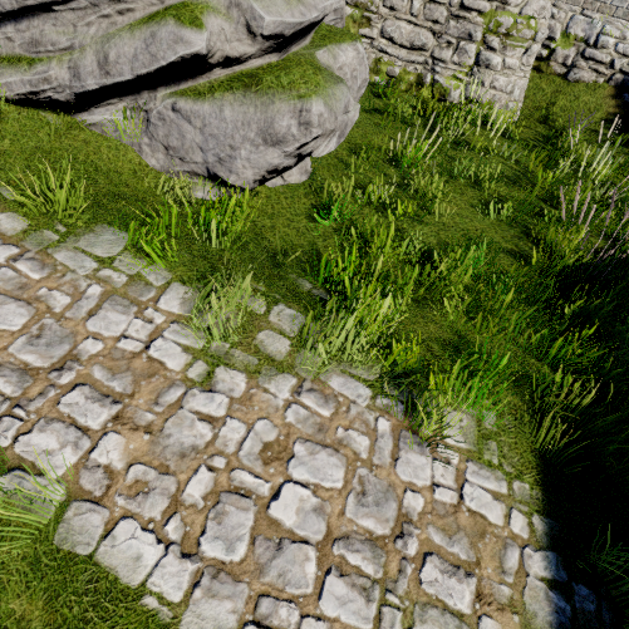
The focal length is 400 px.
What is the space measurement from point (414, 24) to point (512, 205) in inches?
202

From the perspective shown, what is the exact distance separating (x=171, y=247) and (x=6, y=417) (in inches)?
78.8

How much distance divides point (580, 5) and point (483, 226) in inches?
282

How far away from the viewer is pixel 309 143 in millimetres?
4700

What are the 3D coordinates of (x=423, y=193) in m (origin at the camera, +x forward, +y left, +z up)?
(5.92, -1.66, 1.84)

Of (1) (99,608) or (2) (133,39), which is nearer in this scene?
(1) (99,608)

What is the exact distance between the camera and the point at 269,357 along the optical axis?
3596mm

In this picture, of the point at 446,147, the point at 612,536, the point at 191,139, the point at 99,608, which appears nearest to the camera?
the point at 99,608

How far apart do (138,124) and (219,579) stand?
494 centimetres

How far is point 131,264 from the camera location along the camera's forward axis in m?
3.86

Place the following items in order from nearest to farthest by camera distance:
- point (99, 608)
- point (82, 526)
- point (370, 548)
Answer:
point (99, 608)
point (82, 526)
point (370, 548)

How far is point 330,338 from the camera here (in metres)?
3.61

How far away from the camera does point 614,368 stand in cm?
438

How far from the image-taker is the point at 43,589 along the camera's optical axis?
7.72ft

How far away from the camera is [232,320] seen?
3.74 m

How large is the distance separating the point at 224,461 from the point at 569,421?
3.15 metres

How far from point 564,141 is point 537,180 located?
191 cm

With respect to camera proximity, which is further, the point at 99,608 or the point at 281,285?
the point at 281,285

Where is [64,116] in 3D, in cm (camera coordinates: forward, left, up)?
(489, 312, 250)

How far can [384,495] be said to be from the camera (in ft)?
10.2

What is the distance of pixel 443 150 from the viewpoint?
298 inches

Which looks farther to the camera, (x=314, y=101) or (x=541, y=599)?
(x=314, y=101)

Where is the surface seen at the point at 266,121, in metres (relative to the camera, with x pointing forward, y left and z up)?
(4.42, 0.54, 2.22)
